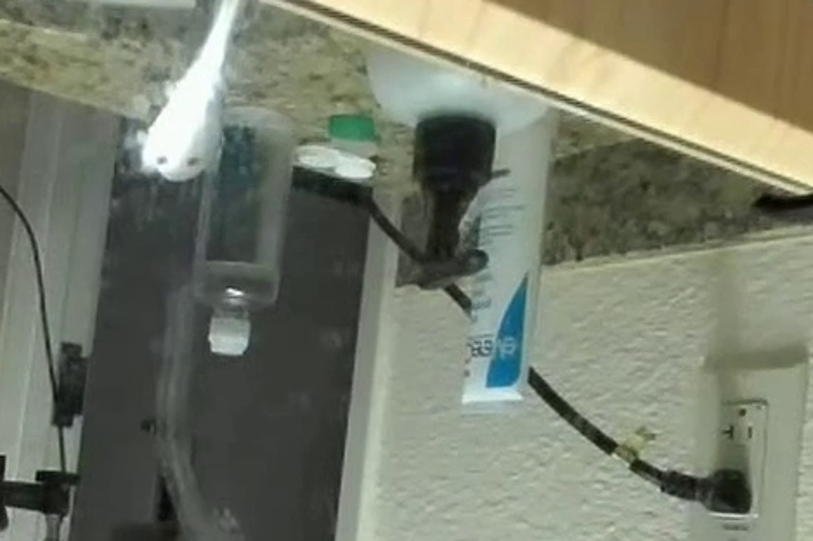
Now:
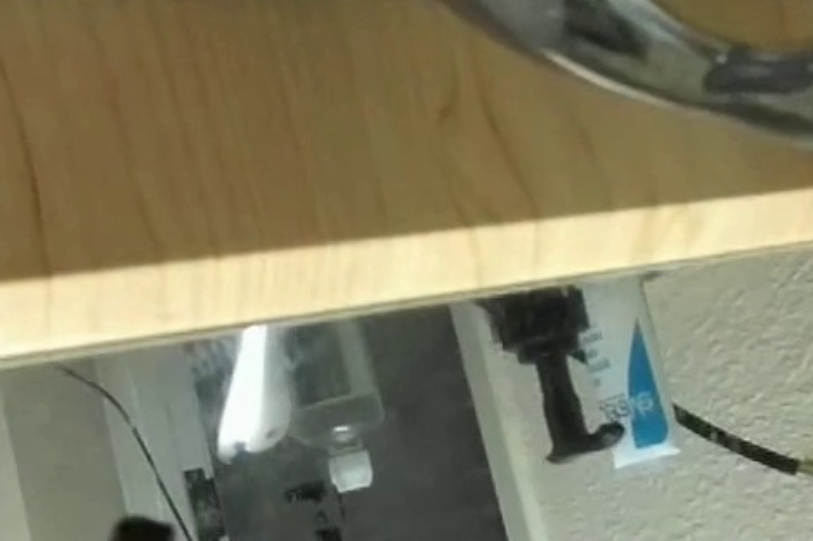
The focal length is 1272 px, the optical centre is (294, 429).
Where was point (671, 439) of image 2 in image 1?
[519, 386]
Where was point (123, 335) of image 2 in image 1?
out of view
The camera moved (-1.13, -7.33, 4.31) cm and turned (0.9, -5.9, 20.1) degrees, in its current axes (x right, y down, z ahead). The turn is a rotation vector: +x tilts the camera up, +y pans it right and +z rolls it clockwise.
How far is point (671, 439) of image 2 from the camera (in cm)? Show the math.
Match in image 1: (519, 386)
Lens distortion: small
With the camera's turn undone = (519, 386) rotated by (-0.9, 5.9, -20.1) degrees = (628, 305)
Disparity in y = 305 - 439 = -134 px
Pixels from centre = 305 - 429 = -124 px
Depth = (focal length · move down - pixels from centre · move ahead) / disparity = (1272 · (-7.33) - (-124) · 4.31) / (-134) = (-9323.76 - (-534.44)) / (-134) = -8789.32 / (-134) = 65.6 cm
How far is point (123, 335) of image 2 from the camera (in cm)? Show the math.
Match in image 1: out of view, so can't triangulate
Estimated depth ≈ 24.0 cm
